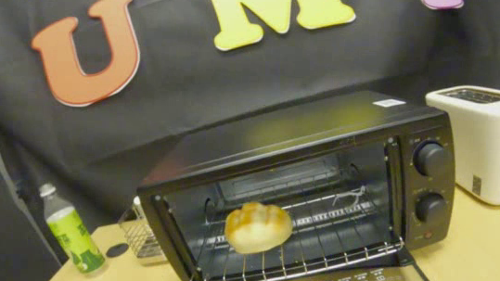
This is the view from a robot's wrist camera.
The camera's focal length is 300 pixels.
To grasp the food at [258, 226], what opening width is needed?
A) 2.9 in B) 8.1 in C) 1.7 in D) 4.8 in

A

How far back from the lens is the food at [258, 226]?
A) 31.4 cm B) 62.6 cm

A

